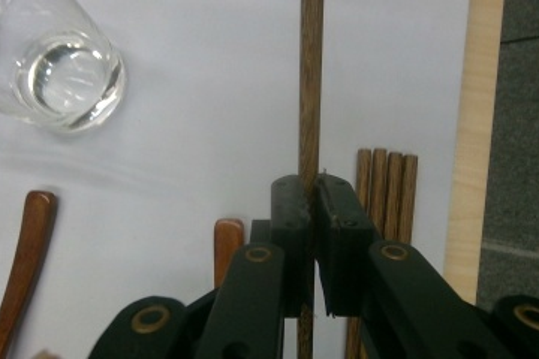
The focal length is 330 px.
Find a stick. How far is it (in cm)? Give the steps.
Location: (39, 211)
Edge pixels: (11, 273), (37, 280)
Size in the image = sqrt((37 - 11)**2 + (280 - 273)**2) = 27 px
True size ~ 1.4 cm
Distance = focal length * true size / size in the image = 330 * 1.4 / 27 = 17.1 cm
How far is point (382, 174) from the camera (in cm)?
17.1
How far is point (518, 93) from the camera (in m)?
0.855
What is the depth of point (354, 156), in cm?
18.2
